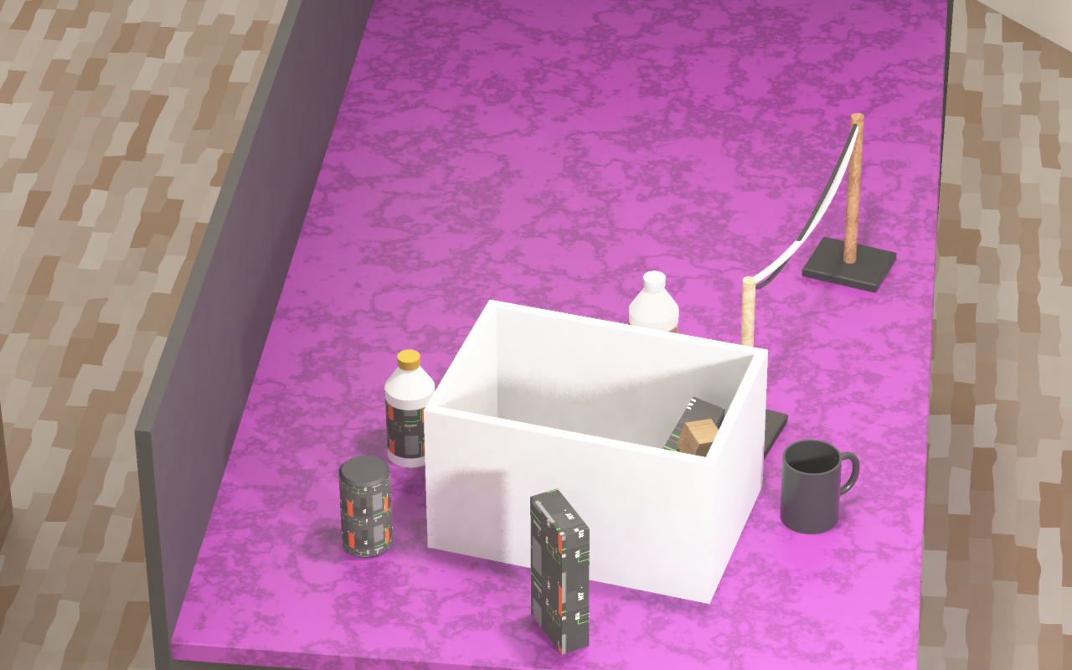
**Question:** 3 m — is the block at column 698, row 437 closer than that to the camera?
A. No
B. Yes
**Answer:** A. No

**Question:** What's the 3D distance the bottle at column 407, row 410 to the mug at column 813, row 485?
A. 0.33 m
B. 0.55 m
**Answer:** B. 0.55 m

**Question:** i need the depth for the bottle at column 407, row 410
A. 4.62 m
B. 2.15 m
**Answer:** A. 4.62 m

